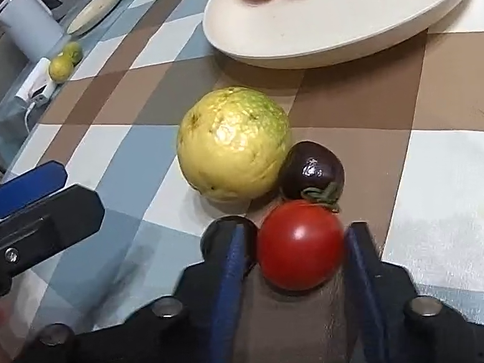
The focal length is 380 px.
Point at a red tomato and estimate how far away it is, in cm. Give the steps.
Location: (299, 240)
Edges: (300, 200), (300, 291)
Apparent span = 291 − 200 = 91 px
Actual span ≈ 3.1 cm
Depth = focal length × actual span / apparent span = 380 × 3.1 / 91 = 12.9 cm
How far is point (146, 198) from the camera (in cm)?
20.7
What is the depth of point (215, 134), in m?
0.141
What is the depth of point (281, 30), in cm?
24.4
